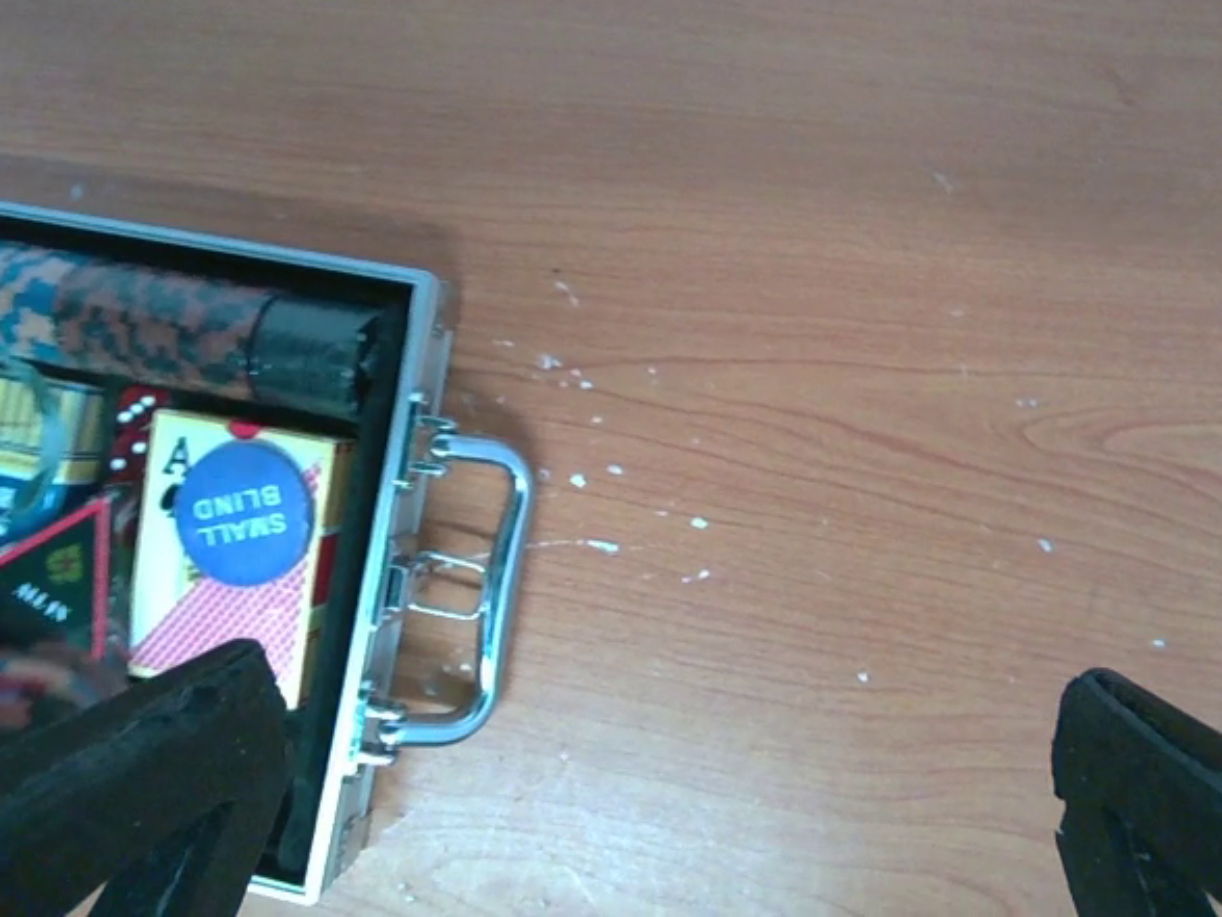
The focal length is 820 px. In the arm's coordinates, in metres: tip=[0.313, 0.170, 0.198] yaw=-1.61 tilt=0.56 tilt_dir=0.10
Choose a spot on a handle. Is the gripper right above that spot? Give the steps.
Handle: pixel (431, 728)
Where the gripper would land: (729, 548)
Error right in the picture ~ -0.098 m
Error up in the picture ~ -0.057 m
Picture right, in the arm's axes = (cos(yaw), sin(yaw)) = (cos(-1.61), sin(-1.61)) = (-0.039, -0.999)
Picture up, in the arm's axes = (-sin(yaw), cos(yaw)) = (0.999, -0.039)
Move = error right * picture right + error up * picture up = -0.098 * (-0.039, -0.999) + (-0.057) * (0.999, -0.039) = (-0.053, 0.100) m
Goal = tip + move = (0.313, 0.170) + (-0.053, 0.100) = (0.260, 0.270) m
Distance to move = sqrt((-0.053)**2 + 0.100**2) = 0.113 m
Lined up (within 0.02 m)? 0.113 >= 0.02, so no
